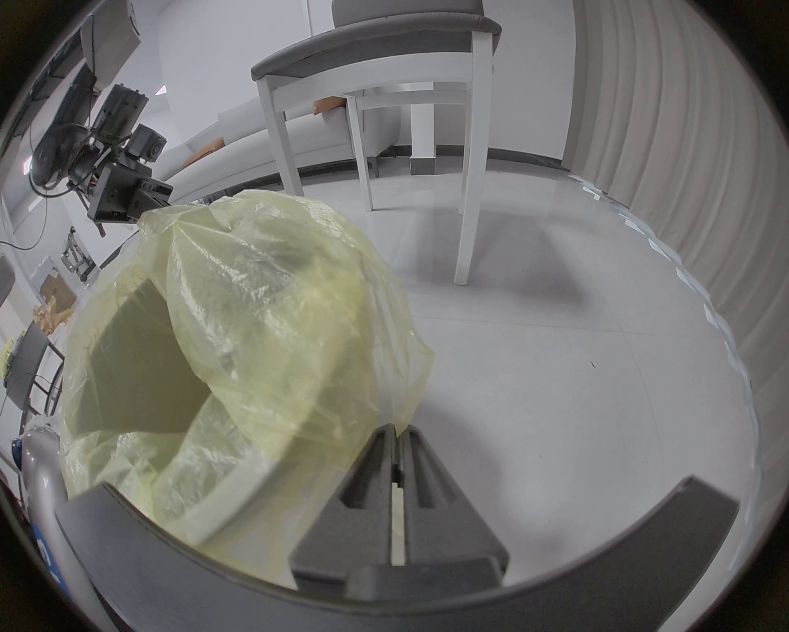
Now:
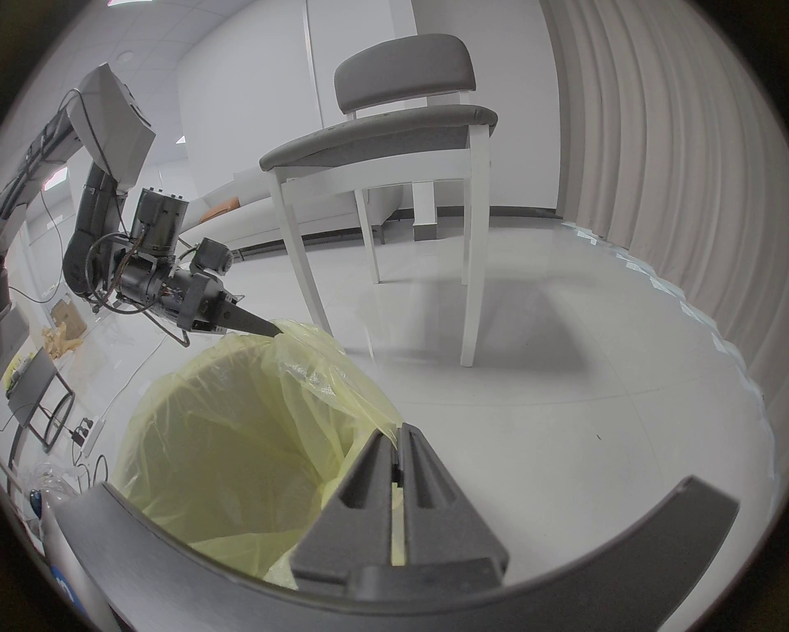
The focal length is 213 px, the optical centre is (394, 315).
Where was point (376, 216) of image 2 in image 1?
[371, 147]
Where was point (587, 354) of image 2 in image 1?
[583, 289]
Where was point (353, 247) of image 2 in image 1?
[347, 180]
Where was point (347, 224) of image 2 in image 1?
[341, 156]
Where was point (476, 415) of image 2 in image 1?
[469, 330]
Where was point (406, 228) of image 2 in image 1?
[402, 164]
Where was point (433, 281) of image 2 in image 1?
[429, 210]
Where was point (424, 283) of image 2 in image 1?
[419, 211]
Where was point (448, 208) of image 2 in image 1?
[448, 147]
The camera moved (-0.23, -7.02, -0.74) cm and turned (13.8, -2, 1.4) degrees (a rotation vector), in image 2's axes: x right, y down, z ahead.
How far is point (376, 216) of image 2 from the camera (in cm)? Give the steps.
In image 1: (371, 147)
Lens distortion: too large to triangulate
Estimated depth ≈ 113.7 cm
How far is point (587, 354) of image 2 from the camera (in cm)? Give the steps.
In image 1: (583, 289)
Lens distortion: too large to triangulate
Estimated depth ≈ 39.4 cm
